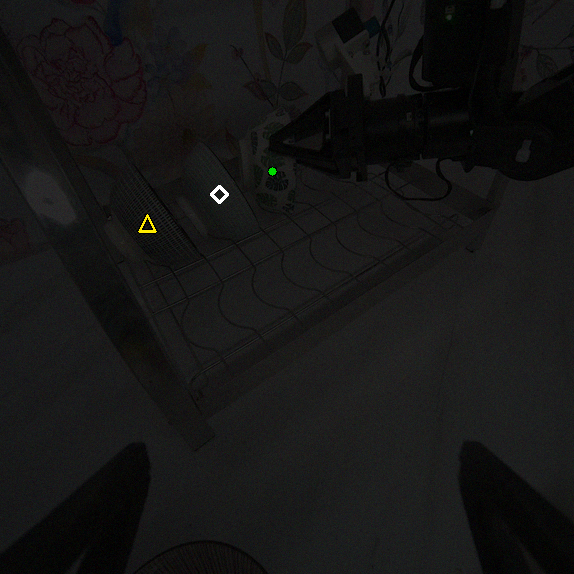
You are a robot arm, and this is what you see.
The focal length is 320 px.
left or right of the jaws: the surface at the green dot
left
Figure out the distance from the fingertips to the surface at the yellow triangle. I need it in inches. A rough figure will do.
11
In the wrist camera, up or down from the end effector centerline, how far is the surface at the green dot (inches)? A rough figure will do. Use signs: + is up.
1
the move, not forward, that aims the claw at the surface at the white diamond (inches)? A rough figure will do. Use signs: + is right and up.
-3, 0
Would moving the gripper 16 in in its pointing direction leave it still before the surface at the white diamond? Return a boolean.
false
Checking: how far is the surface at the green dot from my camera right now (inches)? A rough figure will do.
14
